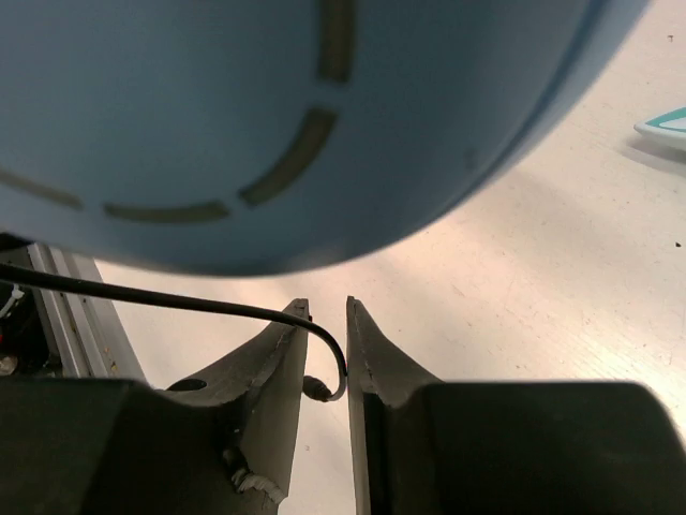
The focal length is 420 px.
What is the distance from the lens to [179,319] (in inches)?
13.12

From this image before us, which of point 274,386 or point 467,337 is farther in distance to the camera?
point 467,337

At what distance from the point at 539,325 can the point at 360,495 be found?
0.22 metres

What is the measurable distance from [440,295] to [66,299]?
1.137ft

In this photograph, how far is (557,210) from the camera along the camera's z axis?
11.96 inches

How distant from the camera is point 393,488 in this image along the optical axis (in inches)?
1.84

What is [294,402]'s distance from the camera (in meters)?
0.12

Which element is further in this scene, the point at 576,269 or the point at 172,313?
the point at 172,313

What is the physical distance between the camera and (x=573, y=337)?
0.25 m

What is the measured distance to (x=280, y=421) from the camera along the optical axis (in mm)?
91

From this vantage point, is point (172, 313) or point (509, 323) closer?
point (509, 323)

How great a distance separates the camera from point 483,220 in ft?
1.03

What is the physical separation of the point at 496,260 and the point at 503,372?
3.19 inches

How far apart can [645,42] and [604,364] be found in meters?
0.32

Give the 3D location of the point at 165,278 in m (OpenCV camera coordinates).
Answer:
(-0.153, 0.013, 0.360)

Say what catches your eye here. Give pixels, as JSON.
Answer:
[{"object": "cable", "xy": [161, 298]}]

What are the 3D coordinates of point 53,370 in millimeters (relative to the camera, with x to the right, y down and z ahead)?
(-236, 87, 337)

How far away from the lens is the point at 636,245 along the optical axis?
27.5 cm
